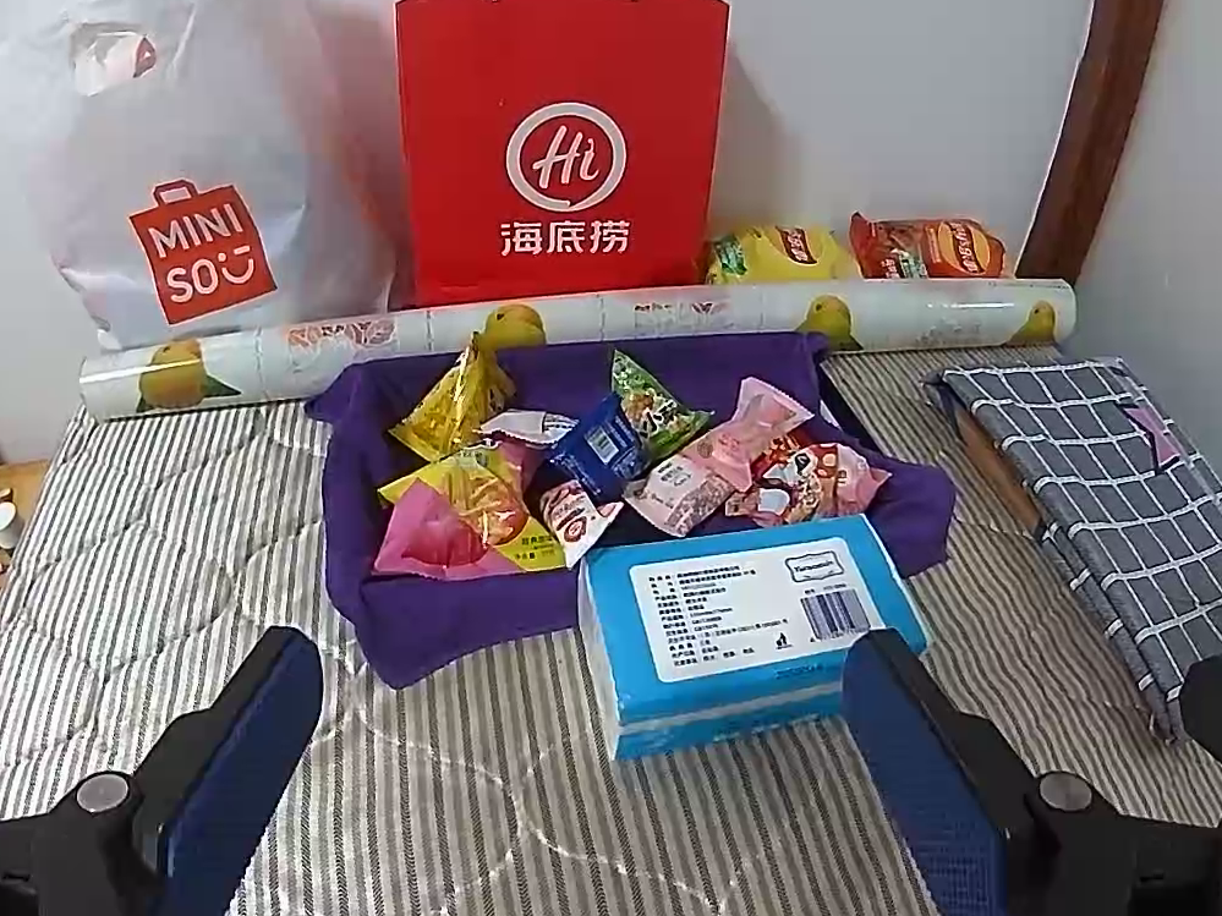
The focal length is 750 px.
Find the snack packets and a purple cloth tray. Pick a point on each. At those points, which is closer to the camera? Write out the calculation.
Snack packets: pixel (596, 467), depth ≈ 41.1 cm
Purple cloth tray: pixel (449, 626), depth ≈ 36.2 cm
Compare the depths: 36.2 < 41.1
Closer: purple cloth tray
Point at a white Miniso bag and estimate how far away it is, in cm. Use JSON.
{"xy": [181, 159], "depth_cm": 40.7}
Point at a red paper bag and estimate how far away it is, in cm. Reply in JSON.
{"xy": [559, 136], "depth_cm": 48.6}
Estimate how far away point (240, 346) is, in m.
0.482
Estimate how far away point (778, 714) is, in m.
0.330
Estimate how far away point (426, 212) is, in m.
0.510
